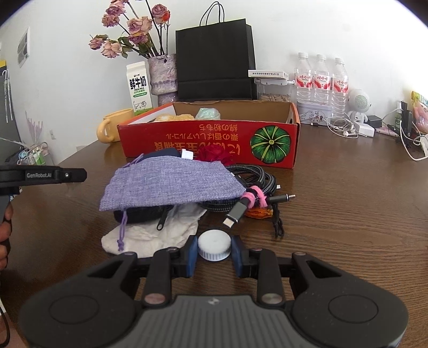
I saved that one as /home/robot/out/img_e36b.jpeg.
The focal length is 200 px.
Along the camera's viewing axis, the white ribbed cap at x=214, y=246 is 13 cm out.
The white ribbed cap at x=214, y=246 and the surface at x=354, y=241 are 14 cm apart.
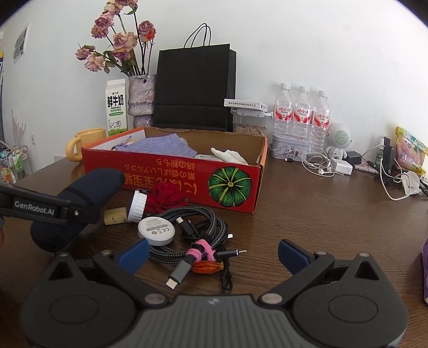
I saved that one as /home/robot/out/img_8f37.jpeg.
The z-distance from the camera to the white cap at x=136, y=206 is 23 cm.
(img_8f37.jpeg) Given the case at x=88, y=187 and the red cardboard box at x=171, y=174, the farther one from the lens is the red cardboard box.
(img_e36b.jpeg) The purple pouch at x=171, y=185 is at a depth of 20 cm.
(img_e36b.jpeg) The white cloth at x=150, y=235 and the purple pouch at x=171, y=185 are 6 cm apart.
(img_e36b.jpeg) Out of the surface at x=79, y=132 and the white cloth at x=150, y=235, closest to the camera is the white cloth at x=150, y=235.
